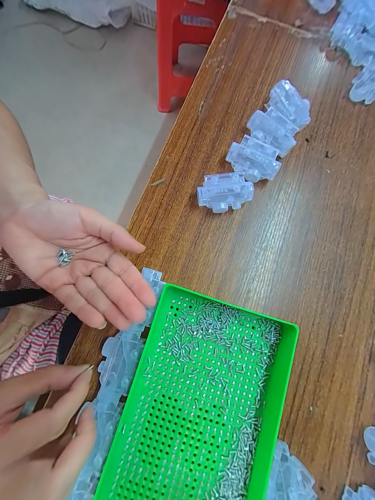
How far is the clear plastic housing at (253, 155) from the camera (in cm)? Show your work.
Edge pixels: (229, 148), (277, 172)
Real size ≈ 7.2 cm
Apparent size = sqrt((277 - 229)^2 + (172 - 148)^2) = 54 px
Focal length ≈ 190 px
Depth = focal length * real size / apparent size = 190 * 7.2 / 54 = 25.3 cm
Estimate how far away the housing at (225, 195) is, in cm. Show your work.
Edge pixels: (196, 193), (253, 193)
Real size ≈ 7.5 cm
Apparent size = 253 - 196 = 57 px
Depth = focal length * real size / apparent size = 190 * 7.5 / 57 = 25.0 cm
